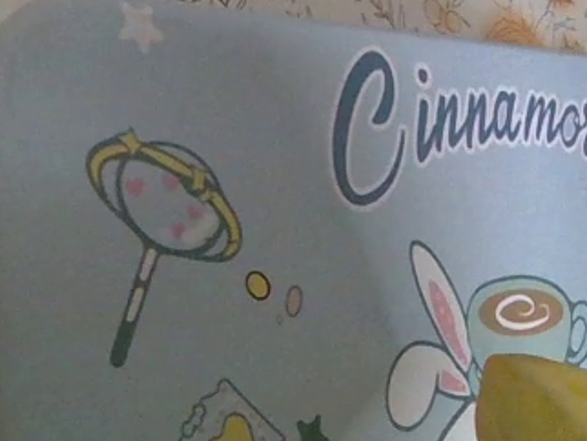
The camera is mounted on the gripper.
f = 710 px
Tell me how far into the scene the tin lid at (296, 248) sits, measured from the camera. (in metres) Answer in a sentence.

The estimated depth of the tin lid at (296, 248) from the camera is 0.096 m.

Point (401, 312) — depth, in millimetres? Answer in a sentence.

In camera coordinates, point (401, 312) has a depth of 109 mm.

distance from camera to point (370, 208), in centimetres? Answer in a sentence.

Relative to the camera, point (370, 208) sits at a depth of 10.6 cm.

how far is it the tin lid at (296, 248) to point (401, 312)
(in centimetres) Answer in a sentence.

Measured point to point, the tin lid at (296, 248) and point (401, 312) are 2.2 cm apart.

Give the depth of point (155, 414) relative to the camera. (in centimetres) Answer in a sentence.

Along the camera's viewing axis, point (155, 414) is 8.1 cm out.

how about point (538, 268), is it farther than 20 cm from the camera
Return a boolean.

False

